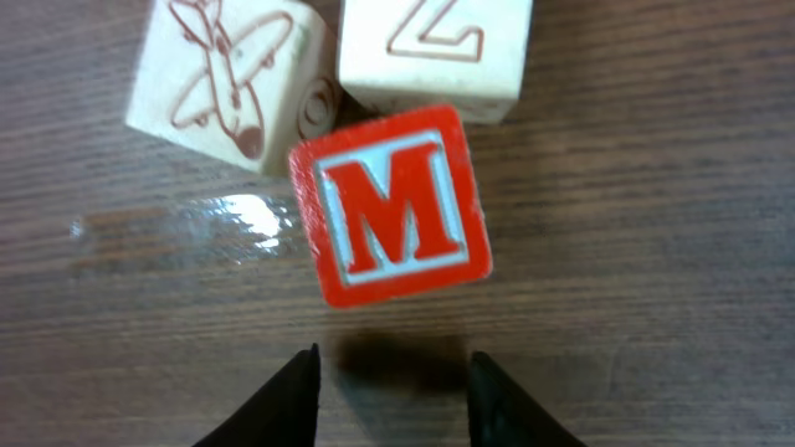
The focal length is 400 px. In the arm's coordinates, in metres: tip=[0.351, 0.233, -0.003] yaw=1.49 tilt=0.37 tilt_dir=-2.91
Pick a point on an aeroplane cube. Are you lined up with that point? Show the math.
Aeroplane cube: pixel (239, 92)
Where the gripper would land: (396, 358)
Error right in the image ≈ -0.024 m
Error up in the image ≈ 0.058 m
Image right, in the arm's axes = (cos(yaw), sin(yaw)) = (cos(1.49), sin(1.49)) = (0.081, 0.997)
Image up, in the arm's axes = (-sin(yaw), cos(yaw)) = (-0.997, 0.081)
Move = error right × image right + error up × image up = -0.024 × (0.081, 0.997) + 0.058 × (-0.997, 0.081) = (-0.060, -0.019) m
Target = tip + move = (0.351, 0.233) + (-0.060, -0.019) = (0.291, 0.214) m
Length of the move = √((-0.060)² + (-0.019)²) = 0.063 m
Lined up (within 0.02 m)? 0.063 ≥ 0.02, so no
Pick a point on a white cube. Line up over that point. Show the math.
White cube: pixel (431, 51)
Where the gripper would land: (396, 358)
Error right in the image ≈ 0.009 m
Error up in the image ≈ 0.064 m
Image right, in the arm's axes = (cos(yaw), sin(yaw)) = (cos(1.49), sin(1.49)) = (0.081, 0.997)
Image up, in the arm's axes = (-sin(yaw), cos(yaw)) = (-0.997, 0.081)
Move = error right × image right + error up × image up = 0.009 × (0.081, 0.997) + 0.064 × (-0.997, 0.081) = (-0.063, 0.014) m
Target = tip + move = (0.351, 0.233) + (-0.063, 0.014) = (0.288, 0.247) m
Length of the move = √((-0.063)² + 0.014²) = 0.065 m
Lined up to begin with (within 0.02 m)? 0.065 ≥ 0.02, so no
